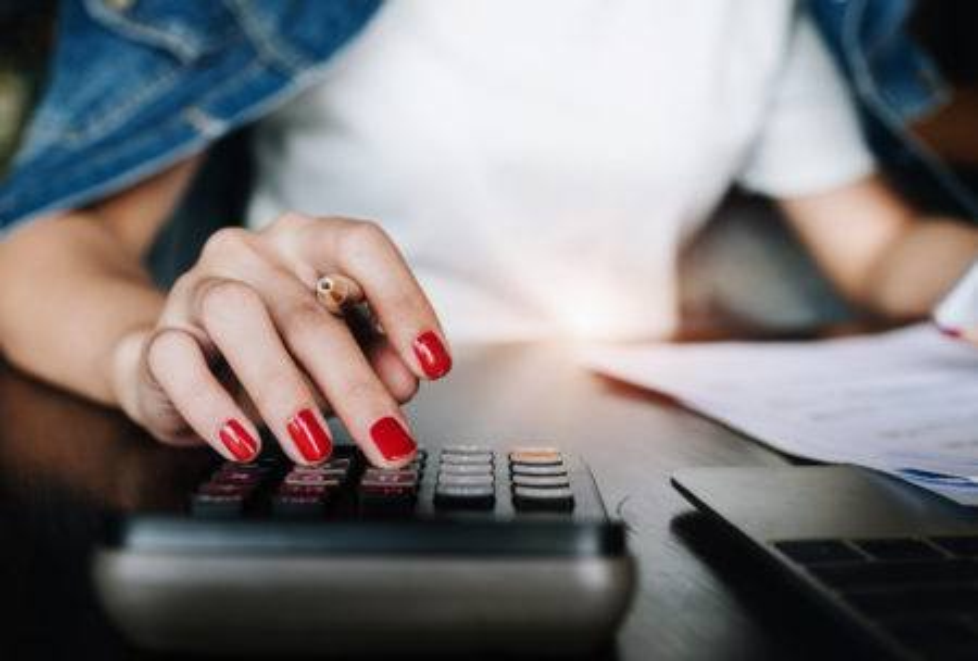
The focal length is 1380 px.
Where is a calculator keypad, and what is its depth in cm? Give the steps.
Position in the image: (394, 488)
Edge pixels: (194, 496), (572, 479)
Span in the image = √((572 − 194)² + (496 − 479)²) = 378 px
Actual span ≈ 10.5 cm
Distance from the camera = focal length × actual span / span in the image = 1380 × 10.5 / 378 = 38.3 cm
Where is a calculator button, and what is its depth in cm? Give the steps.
Position in the image: (464, 496)
Edge pixels: (435, 496), (494, 499)
Span in the image = √((494 − 435)² + (499 − 496)²) = 59 px
Actual span ≈ 1.6 cm
Distance from the camera = focal length × actual span / span in the image = 1380 × 1.6 / 59 = 37.4 cm
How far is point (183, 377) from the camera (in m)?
0.450
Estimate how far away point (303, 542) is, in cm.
32.5
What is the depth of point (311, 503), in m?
0.360
